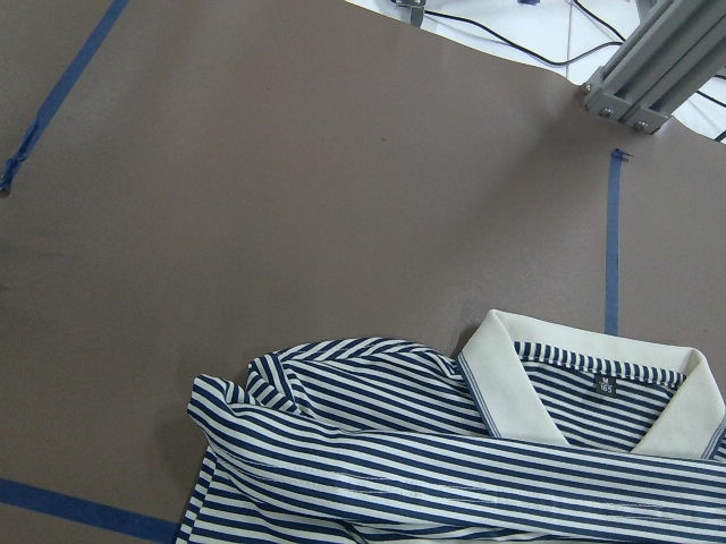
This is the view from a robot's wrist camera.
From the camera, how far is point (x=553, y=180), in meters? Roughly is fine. approximately 0.41 m
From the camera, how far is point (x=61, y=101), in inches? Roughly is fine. approximately 13 in
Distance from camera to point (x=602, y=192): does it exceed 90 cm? no
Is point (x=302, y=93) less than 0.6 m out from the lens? yes
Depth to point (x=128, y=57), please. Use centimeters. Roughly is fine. approximately 37 cm
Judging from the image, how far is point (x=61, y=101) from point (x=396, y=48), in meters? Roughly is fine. approximately 0.25 m
